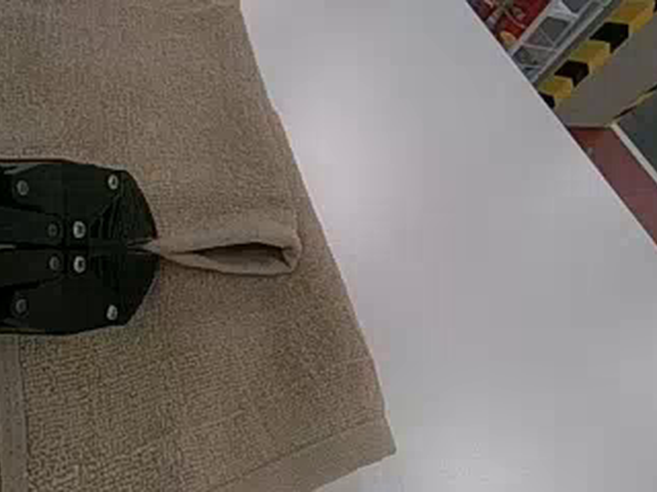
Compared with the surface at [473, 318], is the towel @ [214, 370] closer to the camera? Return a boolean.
True
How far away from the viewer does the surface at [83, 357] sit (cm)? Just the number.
17.5
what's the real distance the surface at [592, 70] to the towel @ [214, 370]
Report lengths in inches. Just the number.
94.5
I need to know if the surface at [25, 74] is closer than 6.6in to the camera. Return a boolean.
False
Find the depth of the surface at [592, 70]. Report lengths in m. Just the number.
2.062
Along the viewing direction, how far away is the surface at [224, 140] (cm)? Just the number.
26.1
